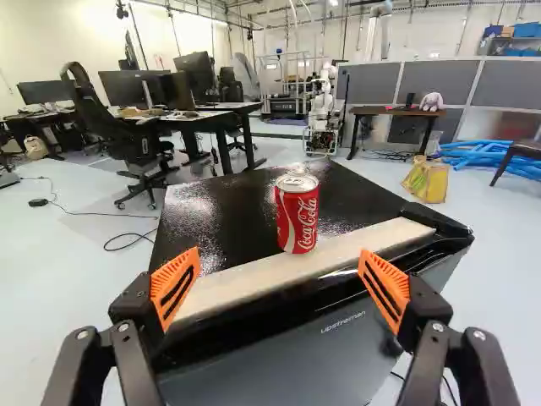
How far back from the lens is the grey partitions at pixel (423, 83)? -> It's 104.1 inches away.
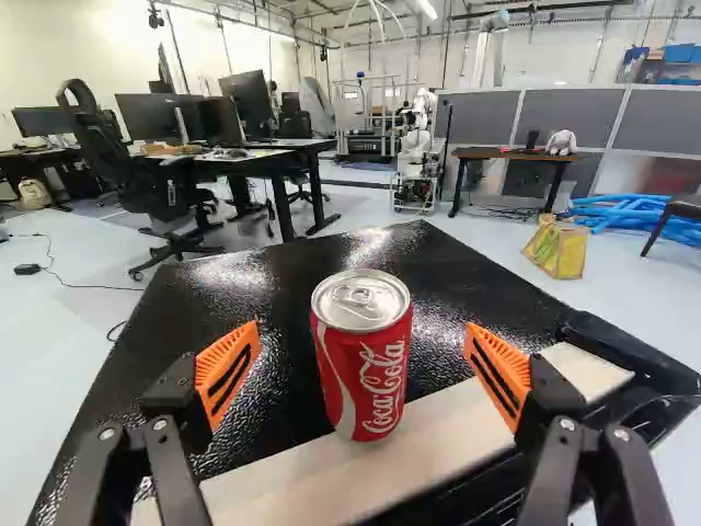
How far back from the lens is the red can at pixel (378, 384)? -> It's 5.6 inches away.
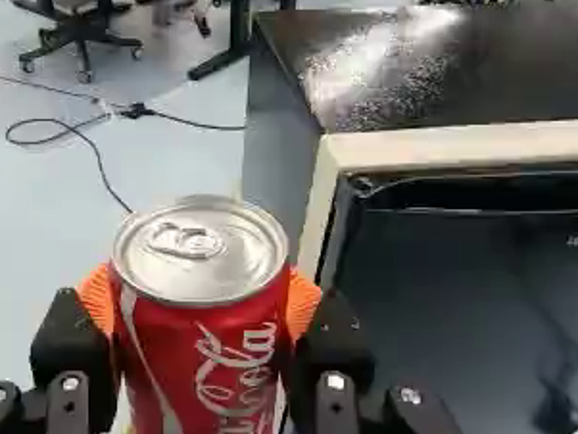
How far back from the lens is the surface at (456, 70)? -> It's 22.2 inches away.
